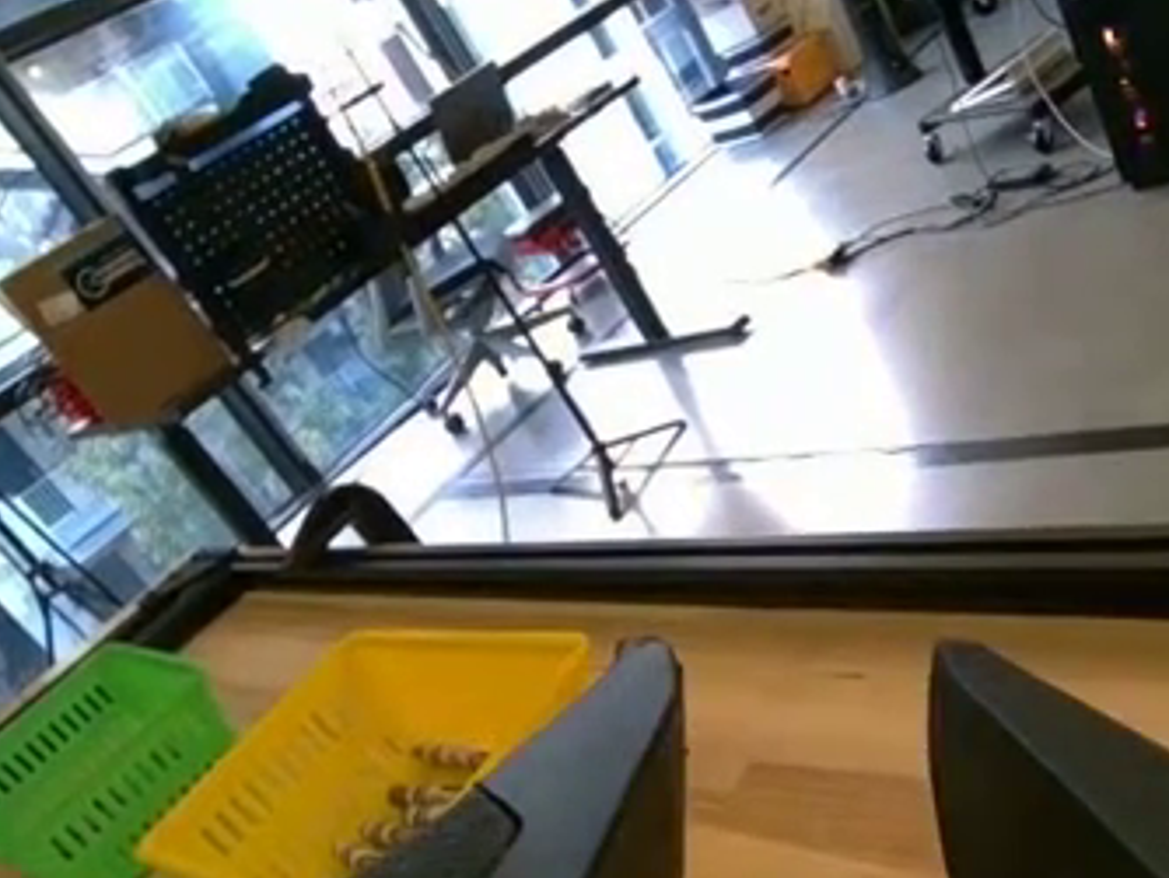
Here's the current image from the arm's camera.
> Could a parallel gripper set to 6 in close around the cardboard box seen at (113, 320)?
No
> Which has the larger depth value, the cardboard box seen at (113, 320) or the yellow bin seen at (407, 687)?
The cardboard box is the farther one.
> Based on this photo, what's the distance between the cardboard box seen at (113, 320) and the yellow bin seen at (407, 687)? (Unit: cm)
Roughly 212.0 cm in a straight line.
